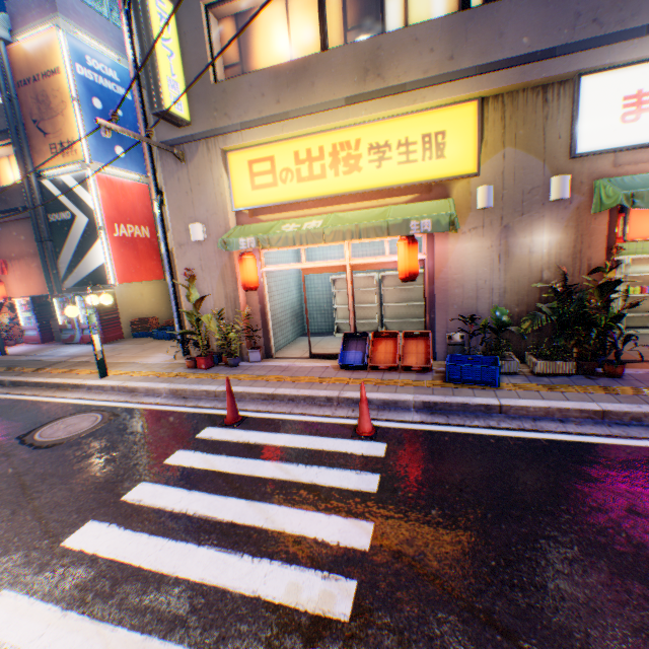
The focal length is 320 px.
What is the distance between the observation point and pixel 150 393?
7586 millimetres

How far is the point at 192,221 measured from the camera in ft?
27.8

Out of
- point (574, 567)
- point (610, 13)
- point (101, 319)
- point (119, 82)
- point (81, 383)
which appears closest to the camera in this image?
point (574, 567)

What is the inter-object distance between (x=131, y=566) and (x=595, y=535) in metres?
4.44

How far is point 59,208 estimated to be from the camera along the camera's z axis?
12969mm

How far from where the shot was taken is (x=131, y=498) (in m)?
4.11

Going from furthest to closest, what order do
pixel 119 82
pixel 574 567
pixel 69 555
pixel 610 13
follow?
pixel 119 82 → pixel 610 13 → pixel 69 555 → pixel 574 567

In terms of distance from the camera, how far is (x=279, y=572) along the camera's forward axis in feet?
9.70

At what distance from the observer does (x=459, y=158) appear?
650cm

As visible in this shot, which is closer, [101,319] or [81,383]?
[81,383]

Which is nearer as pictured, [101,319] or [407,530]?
[407,530]

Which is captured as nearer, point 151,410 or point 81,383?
point 151,410

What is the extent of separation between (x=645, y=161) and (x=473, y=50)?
3.79 metres

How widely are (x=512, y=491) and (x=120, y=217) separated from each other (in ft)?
51.6

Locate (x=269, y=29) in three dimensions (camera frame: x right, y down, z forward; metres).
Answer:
(-1.28, -6.83, 7.52)

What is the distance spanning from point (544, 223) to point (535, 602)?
6329 mm

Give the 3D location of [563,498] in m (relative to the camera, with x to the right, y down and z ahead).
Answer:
(2.60, 1.89, 3.53)

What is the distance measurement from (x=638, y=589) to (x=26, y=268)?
2035 cm

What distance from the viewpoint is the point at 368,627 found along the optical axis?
246 centimetres

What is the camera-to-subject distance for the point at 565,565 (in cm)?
280

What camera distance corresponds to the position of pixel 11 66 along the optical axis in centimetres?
1245

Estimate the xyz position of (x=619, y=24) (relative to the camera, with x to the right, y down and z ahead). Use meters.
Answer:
(4.84, -4.92, 5.33)

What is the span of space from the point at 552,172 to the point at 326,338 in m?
7.15
